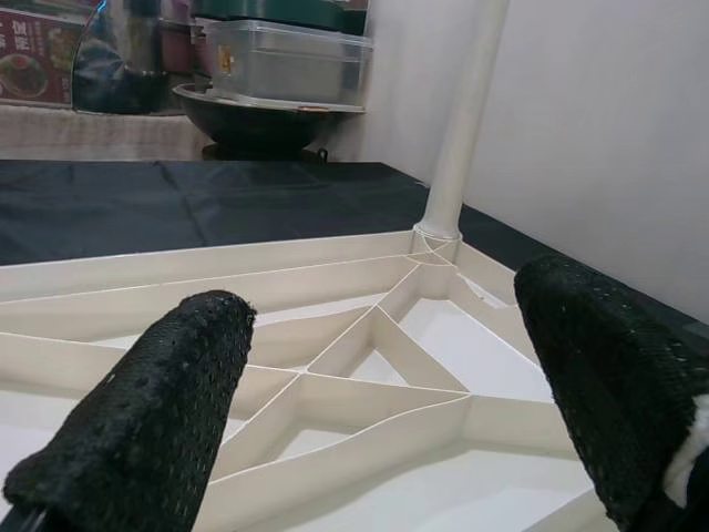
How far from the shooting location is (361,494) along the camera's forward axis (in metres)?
0.215

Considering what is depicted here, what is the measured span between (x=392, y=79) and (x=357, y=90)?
10.0cm

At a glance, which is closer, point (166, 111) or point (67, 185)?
point (67, 185)

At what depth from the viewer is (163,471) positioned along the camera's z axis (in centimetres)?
6.3

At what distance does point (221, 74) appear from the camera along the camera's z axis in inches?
37.35

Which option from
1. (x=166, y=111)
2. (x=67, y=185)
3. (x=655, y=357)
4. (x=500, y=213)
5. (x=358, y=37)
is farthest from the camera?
(x=166, y=111)

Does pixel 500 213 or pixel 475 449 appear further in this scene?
pixel 500 213

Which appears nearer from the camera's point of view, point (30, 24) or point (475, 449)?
point (475, 449)

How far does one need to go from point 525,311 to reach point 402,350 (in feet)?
0.708

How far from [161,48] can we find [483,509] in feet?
4.020

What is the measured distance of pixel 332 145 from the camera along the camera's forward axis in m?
1.067

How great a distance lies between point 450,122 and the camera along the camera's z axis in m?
0.462

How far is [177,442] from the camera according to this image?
0.067 meters

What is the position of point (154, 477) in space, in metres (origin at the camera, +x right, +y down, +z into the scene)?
(-0.028, 0.029, 0.061)

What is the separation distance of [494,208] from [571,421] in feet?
2.157

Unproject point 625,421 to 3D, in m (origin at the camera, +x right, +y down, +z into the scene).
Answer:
(0.040, 0.023, 0.067)

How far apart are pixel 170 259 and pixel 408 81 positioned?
65.1 centimetres

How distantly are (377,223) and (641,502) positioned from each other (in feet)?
1.762

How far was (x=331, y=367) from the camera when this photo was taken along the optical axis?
0.955 ft

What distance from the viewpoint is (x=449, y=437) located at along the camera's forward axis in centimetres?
25.4

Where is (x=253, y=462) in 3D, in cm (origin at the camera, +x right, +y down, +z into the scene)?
(-5.4, 10.0, 22.6)

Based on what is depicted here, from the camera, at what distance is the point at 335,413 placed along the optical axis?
0.259m

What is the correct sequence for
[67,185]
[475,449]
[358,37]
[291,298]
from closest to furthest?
1. [475,449]
2. [291,298]
3. [67,185]
4. [358,37]
